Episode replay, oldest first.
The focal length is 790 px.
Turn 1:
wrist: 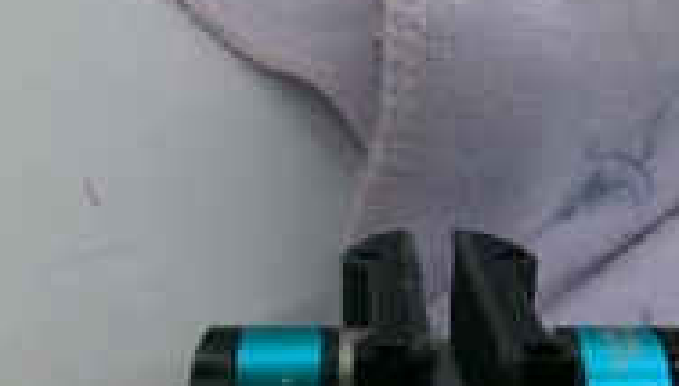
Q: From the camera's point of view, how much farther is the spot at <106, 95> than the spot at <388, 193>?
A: 1.4 inches
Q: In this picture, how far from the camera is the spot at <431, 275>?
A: 4.7 inches
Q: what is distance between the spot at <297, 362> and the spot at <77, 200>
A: 2.7 inches
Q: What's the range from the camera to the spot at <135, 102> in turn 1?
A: 5.9 inches
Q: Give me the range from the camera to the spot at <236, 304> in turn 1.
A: 4.9 inches
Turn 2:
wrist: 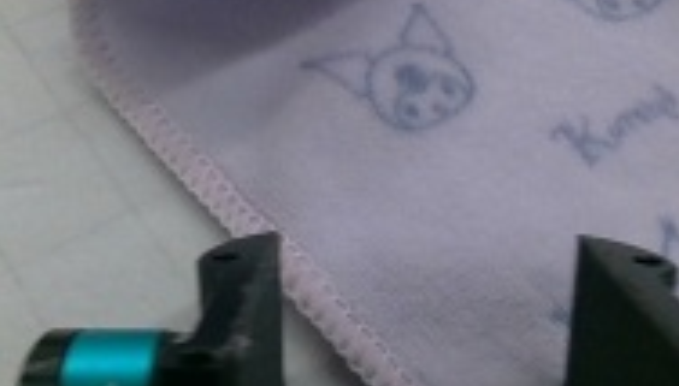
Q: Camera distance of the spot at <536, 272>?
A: 4.2 inches
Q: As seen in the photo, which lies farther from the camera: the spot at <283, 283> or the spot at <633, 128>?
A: the spot at <633, 128>
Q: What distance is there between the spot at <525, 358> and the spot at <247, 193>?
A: 1.7 inches
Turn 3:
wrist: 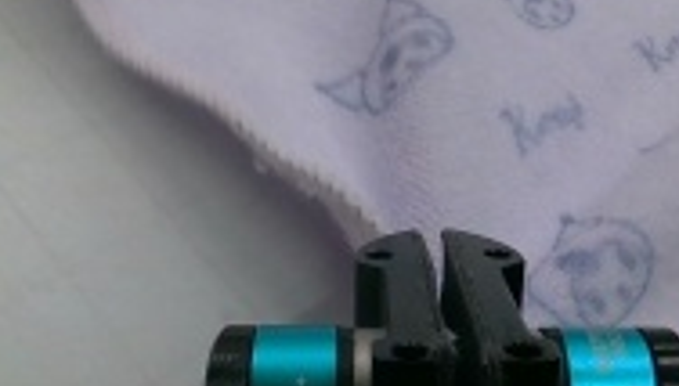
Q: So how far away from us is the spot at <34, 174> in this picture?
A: 5.4 inches
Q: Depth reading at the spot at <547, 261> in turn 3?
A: 4.9 inches
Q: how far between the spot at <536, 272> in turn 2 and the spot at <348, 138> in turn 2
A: 1.4 inches
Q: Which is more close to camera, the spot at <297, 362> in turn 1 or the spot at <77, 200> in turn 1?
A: the spot at <297, 362> in turn 1
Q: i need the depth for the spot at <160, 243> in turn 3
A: 5.3 inches
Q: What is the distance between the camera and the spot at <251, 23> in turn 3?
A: 6.2 inches
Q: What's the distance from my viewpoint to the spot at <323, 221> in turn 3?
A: 5.3 inches
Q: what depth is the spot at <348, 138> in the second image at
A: 4.8 inches
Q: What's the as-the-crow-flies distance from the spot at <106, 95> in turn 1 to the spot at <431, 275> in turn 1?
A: 2.8 inches
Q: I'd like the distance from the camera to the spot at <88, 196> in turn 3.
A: 5.4 inches
